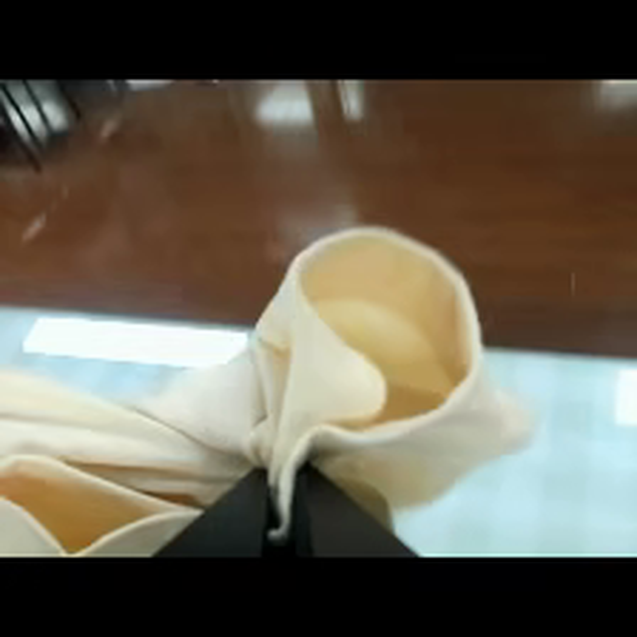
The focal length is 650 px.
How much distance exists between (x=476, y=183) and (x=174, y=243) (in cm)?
48.4

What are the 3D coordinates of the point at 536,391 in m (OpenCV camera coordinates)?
(0.272, 0.039, 0.683)

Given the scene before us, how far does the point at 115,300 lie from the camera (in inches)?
39.99

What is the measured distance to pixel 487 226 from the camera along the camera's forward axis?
0.922 m

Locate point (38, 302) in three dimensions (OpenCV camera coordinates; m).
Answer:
(-0.386, -0.083, 1.057)

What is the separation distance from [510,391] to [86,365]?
21.41 inches

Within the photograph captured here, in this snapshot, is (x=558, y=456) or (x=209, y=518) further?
(x=558, y=456)

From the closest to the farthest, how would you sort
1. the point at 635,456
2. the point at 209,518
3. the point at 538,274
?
the point at 209,518 < the point at 635,456 < the point at 538,274

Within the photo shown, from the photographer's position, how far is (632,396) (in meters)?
0.653

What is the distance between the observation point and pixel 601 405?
65.6 centimetres

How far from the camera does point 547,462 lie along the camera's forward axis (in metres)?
0.632

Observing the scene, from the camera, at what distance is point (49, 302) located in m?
1.050

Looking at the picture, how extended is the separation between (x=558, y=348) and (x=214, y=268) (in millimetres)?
506

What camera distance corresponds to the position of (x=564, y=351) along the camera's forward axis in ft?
2.485

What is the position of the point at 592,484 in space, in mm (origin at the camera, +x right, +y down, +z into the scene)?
(294, 122, 608)

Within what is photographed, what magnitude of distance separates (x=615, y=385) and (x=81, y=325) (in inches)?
27.16

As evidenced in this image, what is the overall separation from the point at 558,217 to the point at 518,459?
41.5cm

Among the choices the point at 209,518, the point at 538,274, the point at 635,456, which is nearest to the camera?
the point at 209,518

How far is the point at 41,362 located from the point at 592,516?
708 millimetres

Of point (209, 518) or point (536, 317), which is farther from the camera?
point (536, 317)

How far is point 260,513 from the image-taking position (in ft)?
0.518

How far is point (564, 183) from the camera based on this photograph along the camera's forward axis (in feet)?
3.086

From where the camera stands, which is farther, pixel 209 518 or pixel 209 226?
pixel 209 226
